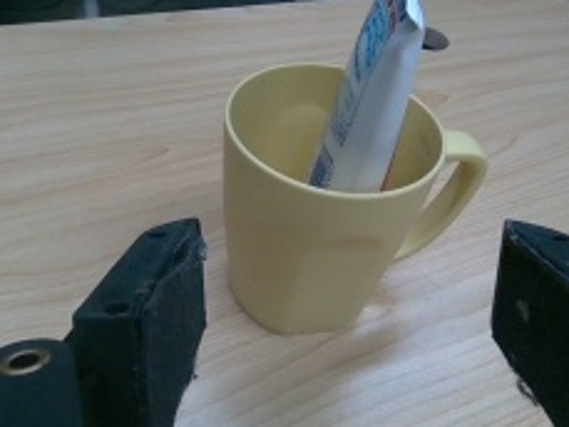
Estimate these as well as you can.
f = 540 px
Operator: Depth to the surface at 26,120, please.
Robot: about 337 millimetres
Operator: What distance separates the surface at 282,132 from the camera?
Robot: about 253 millimetres
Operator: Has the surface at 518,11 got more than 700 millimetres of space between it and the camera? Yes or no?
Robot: no
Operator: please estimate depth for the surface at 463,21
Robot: about 539 millimetres
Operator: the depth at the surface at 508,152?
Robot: about 388 millimetres
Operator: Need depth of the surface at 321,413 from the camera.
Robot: about 230 millimetres
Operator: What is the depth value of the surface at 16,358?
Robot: about 66 millimetres
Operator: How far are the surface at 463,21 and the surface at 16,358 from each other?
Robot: about 560 millimetres
